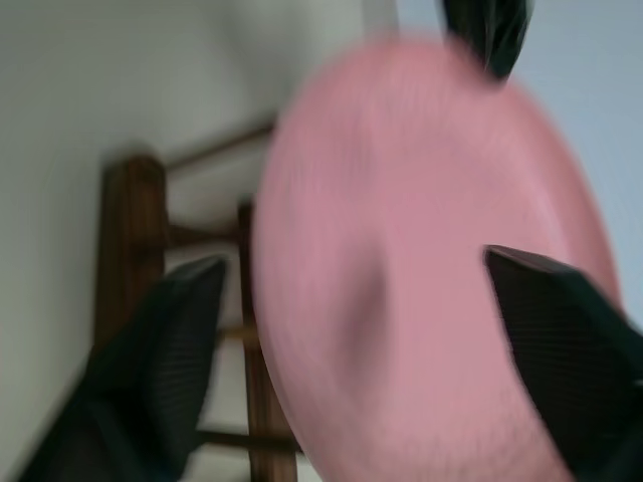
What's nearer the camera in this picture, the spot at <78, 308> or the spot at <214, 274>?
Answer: the spot at <214, 274>
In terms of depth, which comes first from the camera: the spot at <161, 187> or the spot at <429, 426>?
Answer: the spot at <429, 426>
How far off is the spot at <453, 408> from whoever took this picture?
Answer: 14.4 centimeters
